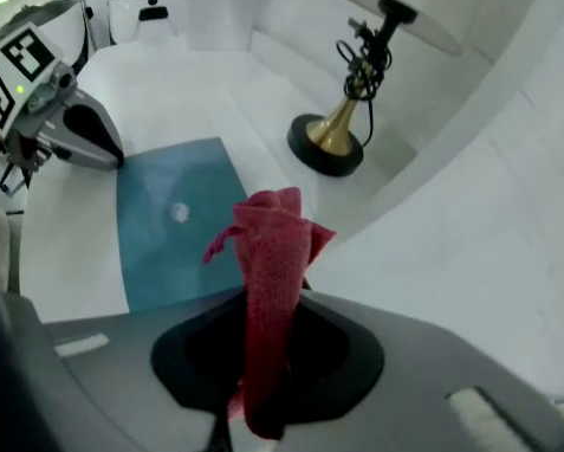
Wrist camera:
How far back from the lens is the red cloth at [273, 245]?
Roughly 9.1cm from the viewpoint.
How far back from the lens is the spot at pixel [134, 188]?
Roughly 17.1cm from the viewpoint.
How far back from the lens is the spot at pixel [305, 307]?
Roughly 8.4cm from the viewpoint.
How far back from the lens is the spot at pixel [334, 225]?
Roughly 22.4cm from the viewpoint.
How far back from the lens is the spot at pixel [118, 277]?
Roughly 13.9cm from the viewpoint.
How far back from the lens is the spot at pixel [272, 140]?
Roughly 25.7cm from the viewpoint.
